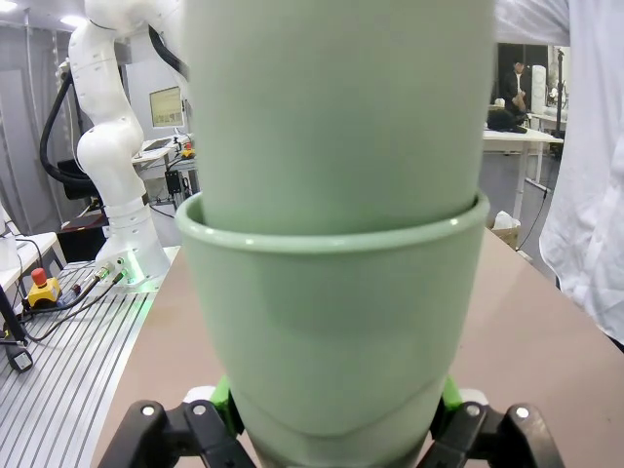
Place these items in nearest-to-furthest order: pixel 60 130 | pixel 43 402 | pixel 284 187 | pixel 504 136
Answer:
1. pixel 284 187
2. pixel 43 402
3. pixel 504 136
4. pixel 60 130

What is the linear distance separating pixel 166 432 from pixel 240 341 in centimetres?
4.0

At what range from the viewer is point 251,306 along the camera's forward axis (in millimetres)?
66

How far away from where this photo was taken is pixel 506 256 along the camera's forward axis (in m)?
0.53

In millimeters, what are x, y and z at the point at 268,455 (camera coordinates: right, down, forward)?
(-14, 66, 95)

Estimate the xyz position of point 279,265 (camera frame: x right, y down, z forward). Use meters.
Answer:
(-0.006, 0.004, 0.059)

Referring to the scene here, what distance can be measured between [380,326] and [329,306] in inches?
0.45

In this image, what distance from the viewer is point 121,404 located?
314 mm

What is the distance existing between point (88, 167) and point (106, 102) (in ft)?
0.48

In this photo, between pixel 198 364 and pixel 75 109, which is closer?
pixel 198 364

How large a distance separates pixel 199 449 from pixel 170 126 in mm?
3355

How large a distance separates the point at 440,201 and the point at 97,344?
0.75 m

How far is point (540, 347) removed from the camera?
33.8 centimetres

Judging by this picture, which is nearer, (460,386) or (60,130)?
(460,386)

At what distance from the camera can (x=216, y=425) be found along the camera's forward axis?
82 millimetres

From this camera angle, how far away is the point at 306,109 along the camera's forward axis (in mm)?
51

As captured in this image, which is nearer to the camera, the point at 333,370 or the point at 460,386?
the point at 333,370

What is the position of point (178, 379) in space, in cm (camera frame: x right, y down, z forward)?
(-14.8, 15.0, 35.1)

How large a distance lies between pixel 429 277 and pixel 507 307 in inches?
17.03

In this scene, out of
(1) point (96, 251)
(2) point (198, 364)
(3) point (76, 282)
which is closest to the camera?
(2) point (198, 364)

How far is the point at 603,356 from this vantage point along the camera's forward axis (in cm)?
29.9

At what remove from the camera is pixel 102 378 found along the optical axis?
521 millimetres

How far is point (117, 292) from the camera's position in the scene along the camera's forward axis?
769mm
